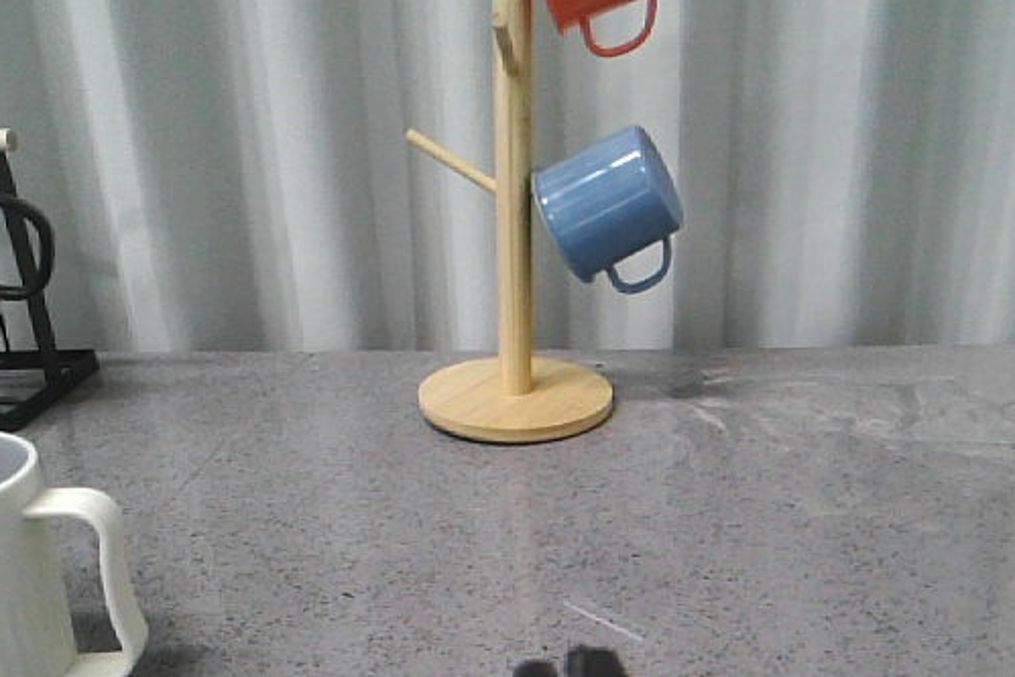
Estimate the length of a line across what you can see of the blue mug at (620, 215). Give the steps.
Physical size ~ 7.4 cm
Opposite edges: (557, 247), (674, 189)
Size in the image = sqrt((674 - 557)**2 + (247 - 189)**2) = 131 px
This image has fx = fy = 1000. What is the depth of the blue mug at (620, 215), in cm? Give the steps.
Depth = focal length * physical size / size in the image = 1000 * 7.4 / 131 = 56.5 cm
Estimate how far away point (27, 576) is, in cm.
34.8
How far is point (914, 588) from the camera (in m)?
0.441
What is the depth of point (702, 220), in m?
0.752
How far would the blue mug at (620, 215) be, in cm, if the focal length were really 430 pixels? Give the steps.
Depth = focal length * physical size / size in the image = 430 * 7.4 / 131 = 24.3 cm
